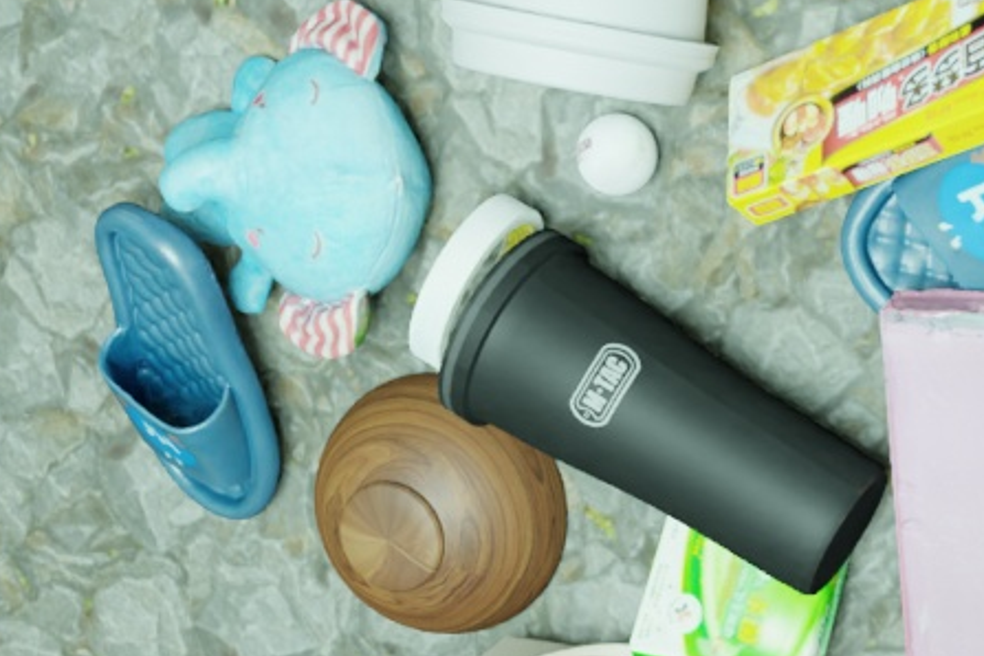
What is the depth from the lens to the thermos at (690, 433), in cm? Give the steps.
Opposite edges: (469, 291), (863, 535)
Actual size across the line of sight ~ 22.6 cm
Apparent size = sqrt((863 - 469)**2 + (535 - 291)**2) = 463 px
Focal length ~ 2020 px
Distance = focal length * actual size / apparent size = 2020 * 22.6 / 463 = 98.6 cm
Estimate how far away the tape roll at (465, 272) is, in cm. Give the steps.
Opposite edges: (524, 202), (411, 354)
Actual size across the line of sight ~ 9.5 cm
Apparent size = sqrt((524 - 411)**2 + (354 - 202)**2) = 189 px
Distance = focal length * actual size / apparent size = 2020 * 9.5 / 189 = 101.5 cm
